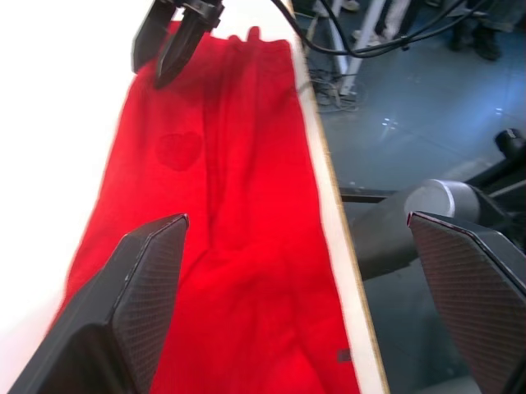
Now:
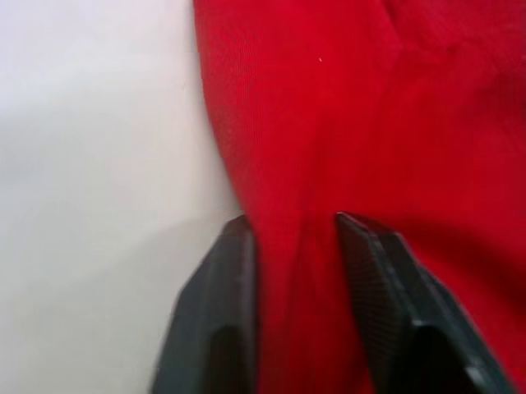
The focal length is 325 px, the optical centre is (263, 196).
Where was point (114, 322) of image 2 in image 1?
out of view
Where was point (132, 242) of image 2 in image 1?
out of view
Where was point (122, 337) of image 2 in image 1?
out of view
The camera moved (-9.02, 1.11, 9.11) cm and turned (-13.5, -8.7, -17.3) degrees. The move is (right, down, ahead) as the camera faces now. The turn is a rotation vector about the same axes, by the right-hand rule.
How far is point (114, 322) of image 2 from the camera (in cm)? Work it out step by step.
Match in image 1: out of view, so can't triangulate
Depth by eye ≈ 8.7 cm
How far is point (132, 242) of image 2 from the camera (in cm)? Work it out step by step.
Match in image 1: out of view, so can't triangulate
Depth by eye ≈ 9.6 cm
